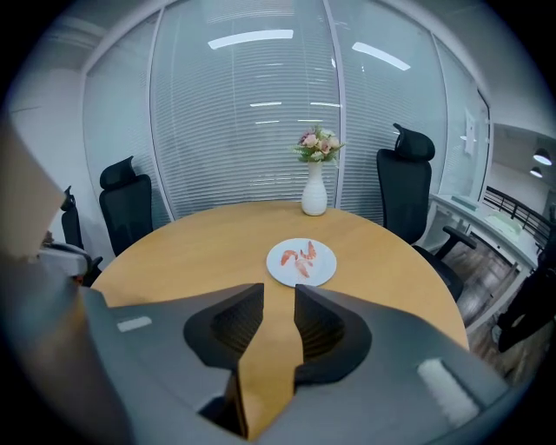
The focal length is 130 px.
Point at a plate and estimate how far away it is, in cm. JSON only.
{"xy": [321, 274], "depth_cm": 23.9}
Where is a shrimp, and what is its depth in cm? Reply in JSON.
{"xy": [302, 270], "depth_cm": 25.5}
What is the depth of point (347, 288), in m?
0.212
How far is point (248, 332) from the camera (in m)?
0.071
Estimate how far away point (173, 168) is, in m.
0.652
